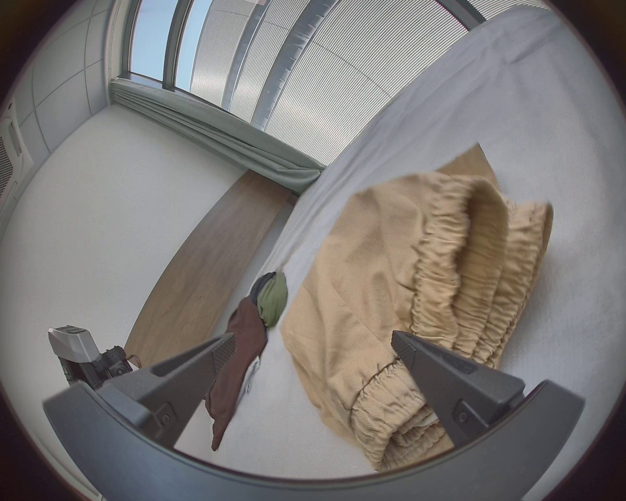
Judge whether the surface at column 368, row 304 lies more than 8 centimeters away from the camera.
Yes
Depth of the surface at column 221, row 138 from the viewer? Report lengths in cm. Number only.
97.0
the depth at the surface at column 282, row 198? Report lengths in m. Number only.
1.252
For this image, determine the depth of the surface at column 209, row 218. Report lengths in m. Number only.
0.948
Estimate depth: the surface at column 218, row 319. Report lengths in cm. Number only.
78.5
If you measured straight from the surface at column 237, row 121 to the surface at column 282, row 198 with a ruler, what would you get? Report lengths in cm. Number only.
63.8
